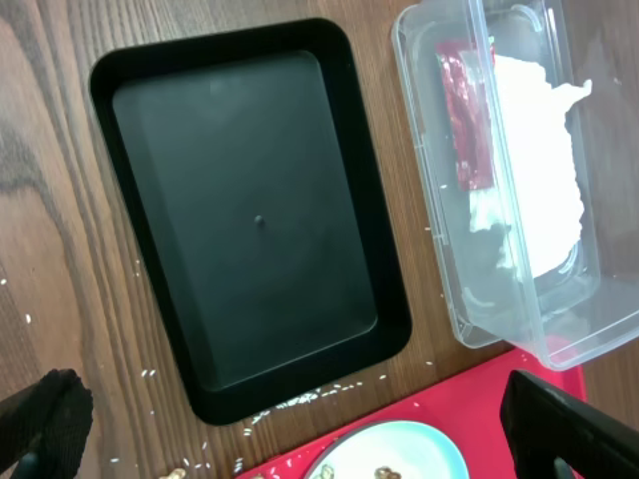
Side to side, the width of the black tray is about 8 inches.
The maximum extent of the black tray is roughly 11 inches.
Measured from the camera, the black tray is 14 inches away.
